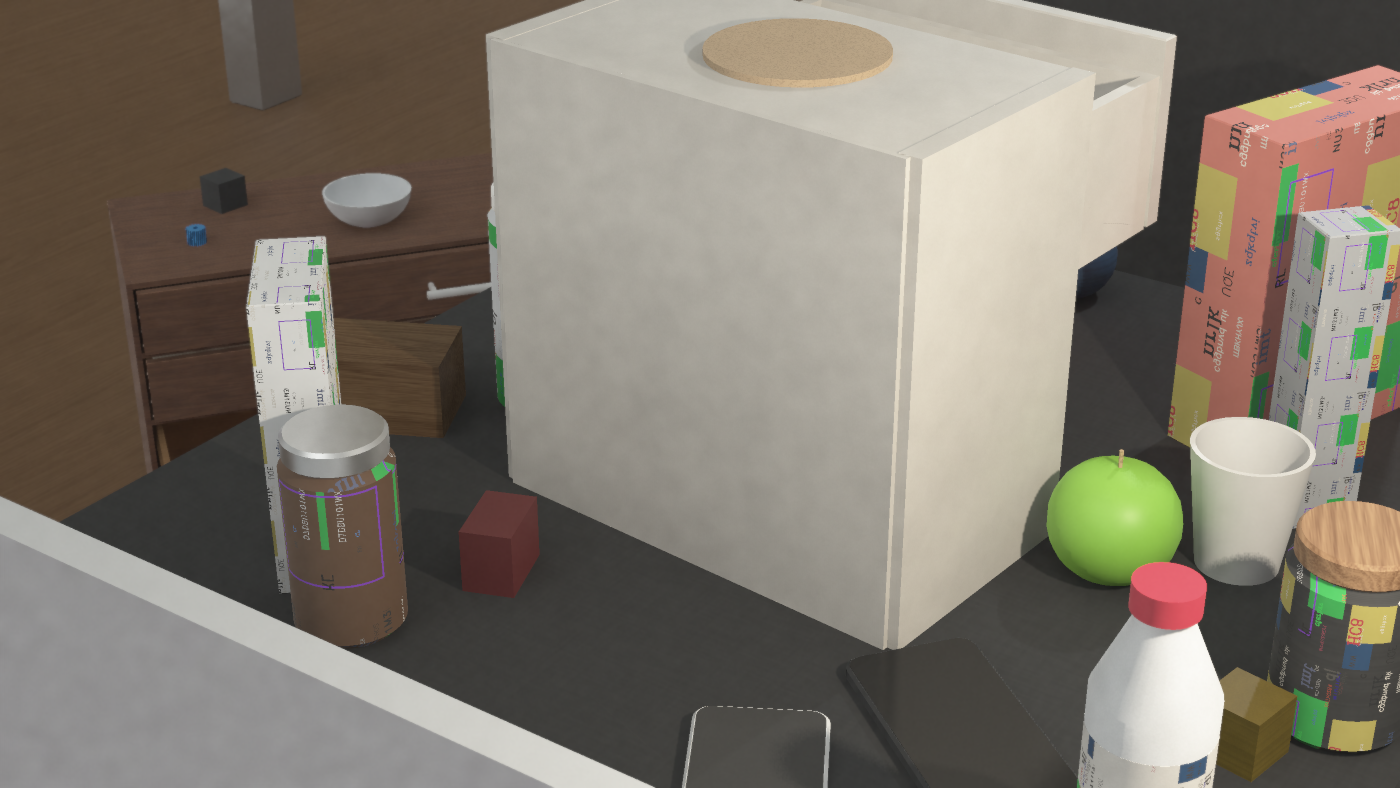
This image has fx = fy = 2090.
- dist the cup @ [1243, 503] to the box @ [1334, 342]?
- 109mm
- Measure the straight-line distance from the block @ [499, 544] to the cube @ [1253, 724].
- 407mm
- Distance of the cup @ [1243, 503] from camera < 3000mm? (Y/N)
- Y
- How far from the camera would you say the cube @ [1253, 724] is?
- 1001mm
- What's the camera depth reading for the spot at [166, 666]?
- 849mm
- Between the spot at [1318, 375] and the spot at [1051, 485], what's the distance?
- 160mm
- The box @ [1334, 342] is less than 600mm from camera, true? (Y/N)
- N
- Estimate how far from the lens the spot at [1051, 485] is.
- 1197mm
